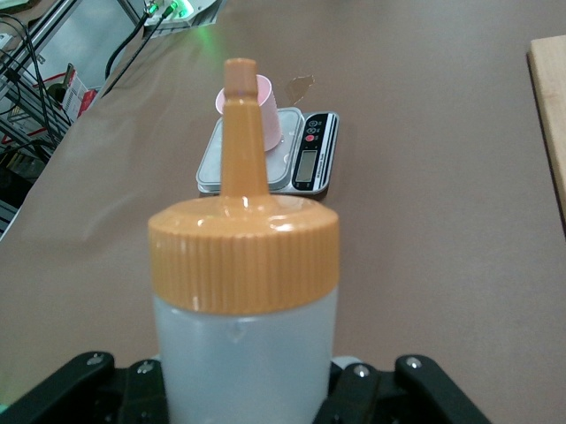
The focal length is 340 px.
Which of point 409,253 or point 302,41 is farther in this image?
point 302,41

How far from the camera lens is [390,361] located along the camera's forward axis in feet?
1.11

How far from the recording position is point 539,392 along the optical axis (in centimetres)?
29.3

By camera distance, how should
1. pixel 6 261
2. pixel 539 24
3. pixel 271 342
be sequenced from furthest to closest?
1. pixel 6 261
2. pixel 539 24
3. pixel 271 342

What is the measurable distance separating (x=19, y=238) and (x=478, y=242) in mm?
743

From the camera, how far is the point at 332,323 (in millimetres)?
305

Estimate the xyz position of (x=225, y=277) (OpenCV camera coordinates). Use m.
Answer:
(-0.012, 0.013, 0.067)

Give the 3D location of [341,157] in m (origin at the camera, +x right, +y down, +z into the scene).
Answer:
(0.080, -0.080, 0.489)

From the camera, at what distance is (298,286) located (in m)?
0.07

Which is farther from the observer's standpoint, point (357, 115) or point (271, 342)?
point (357, 115)

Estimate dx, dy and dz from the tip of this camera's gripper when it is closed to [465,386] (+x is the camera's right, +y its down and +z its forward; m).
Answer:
(0.176, 0.098, 0.146)

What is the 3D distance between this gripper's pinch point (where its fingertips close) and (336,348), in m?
0.22

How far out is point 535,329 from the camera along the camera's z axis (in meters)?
0.32

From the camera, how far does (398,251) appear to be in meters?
0.39

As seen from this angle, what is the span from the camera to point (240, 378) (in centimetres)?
7.1

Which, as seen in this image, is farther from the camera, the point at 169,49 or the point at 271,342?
the point at 169,49

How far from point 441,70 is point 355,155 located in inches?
7.79

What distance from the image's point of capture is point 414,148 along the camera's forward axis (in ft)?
1.51

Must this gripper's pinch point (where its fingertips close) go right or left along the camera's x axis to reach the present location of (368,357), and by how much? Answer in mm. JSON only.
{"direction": "right", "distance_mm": 95}

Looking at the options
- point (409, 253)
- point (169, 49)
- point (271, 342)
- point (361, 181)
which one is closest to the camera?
point (271, 342)

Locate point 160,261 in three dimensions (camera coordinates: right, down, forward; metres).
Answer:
(-0.027, 0.010, 0.074)

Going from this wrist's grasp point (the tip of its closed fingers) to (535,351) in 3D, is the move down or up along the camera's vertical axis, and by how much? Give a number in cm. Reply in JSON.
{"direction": "down", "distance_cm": 6.5}

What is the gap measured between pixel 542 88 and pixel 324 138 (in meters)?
0.28

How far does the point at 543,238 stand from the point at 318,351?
0.36 m

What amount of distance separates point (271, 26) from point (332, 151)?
0.42 m

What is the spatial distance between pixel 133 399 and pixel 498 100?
531 millimetres

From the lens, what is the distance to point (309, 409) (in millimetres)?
89
